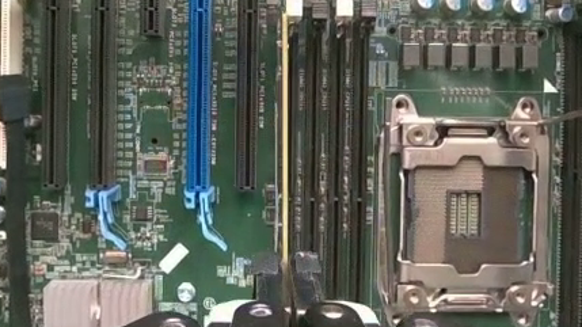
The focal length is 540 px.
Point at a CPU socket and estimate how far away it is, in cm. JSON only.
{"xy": [466, 178], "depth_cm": 23.1}
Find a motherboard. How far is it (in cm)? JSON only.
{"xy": [261, 124], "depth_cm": 23.1}
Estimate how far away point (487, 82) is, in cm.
23.4
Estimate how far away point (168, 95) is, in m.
0.231
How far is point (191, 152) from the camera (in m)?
0.222
